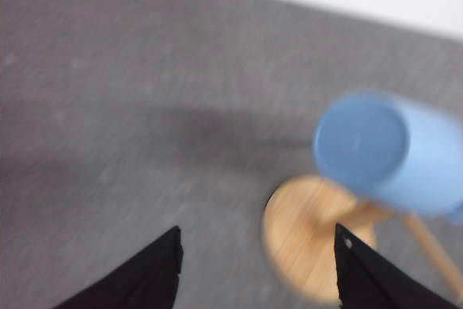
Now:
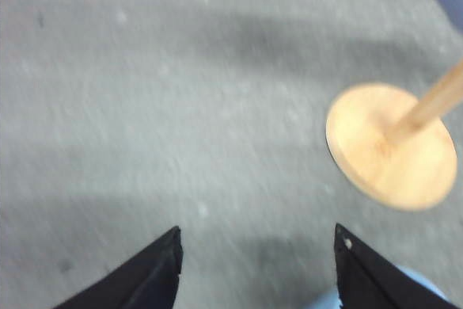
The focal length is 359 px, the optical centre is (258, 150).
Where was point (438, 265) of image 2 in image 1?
out of view
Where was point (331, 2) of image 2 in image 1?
[270, 90]
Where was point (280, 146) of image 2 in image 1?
[220, 252]
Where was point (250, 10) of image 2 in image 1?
[193, 101]
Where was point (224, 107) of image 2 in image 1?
[165, 212]
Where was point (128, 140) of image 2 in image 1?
[64, 262]
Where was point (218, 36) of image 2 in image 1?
[161, 132]
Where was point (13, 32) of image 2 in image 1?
out of view
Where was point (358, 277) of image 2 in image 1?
on the gripper
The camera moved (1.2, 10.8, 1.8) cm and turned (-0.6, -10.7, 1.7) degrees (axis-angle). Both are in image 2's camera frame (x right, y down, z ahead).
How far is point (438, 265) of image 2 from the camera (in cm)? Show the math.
Match in image 1: out of view, so can't triangulate
Depth by eye ≈ 34.7 cm
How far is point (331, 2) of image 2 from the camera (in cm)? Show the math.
Match in image 1: (270, 90)
Lens distortion: small
Without the rotation = (270, 90) rotated by (0.6, 10.7, -1.7) degrees = (337, 83)
Parallax in y = 83 − 2 = 81 px
Pixels from centre = 83 − 150 = -67 px
Depth = (focal length × move down − pixels from centre × move ahead) ÷ parallax = (359 × 10.8 − (-67) × 1.8) ÷ 81 = (3877.2 − (-120.6)) ÷ 81 = 3997.8 ÷ 81 = 49.4 cm
